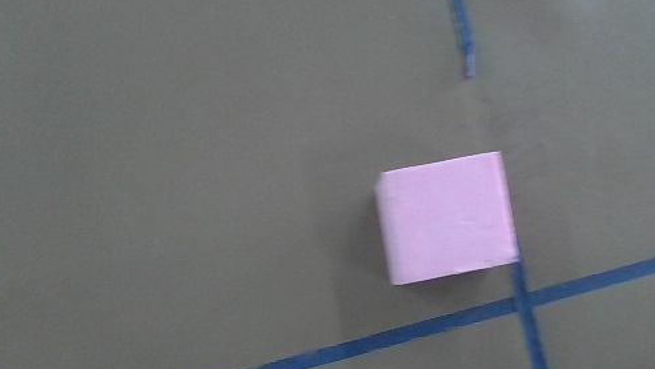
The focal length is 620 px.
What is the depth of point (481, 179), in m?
0.325
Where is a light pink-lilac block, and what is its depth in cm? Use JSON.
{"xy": [445, 212], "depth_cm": 32.1}
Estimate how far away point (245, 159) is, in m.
0.371
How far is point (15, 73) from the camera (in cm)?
35.9
